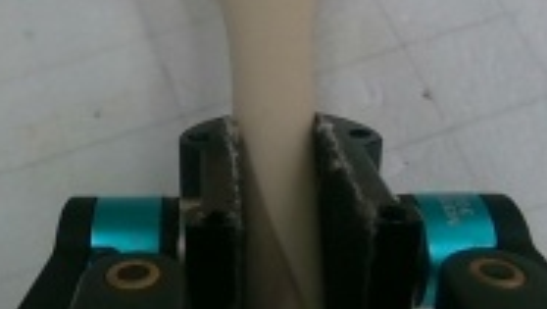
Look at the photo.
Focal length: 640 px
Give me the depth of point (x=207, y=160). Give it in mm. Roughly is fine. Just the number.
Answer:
85
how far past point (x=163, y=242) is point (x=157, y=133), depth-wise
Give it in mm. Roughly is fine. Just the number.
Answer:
45
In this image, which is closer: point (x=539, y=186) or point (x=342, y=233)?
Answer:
point (x=342, y=233)
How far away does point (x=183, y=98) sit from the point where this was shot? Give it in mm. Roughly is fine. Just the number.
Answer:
128
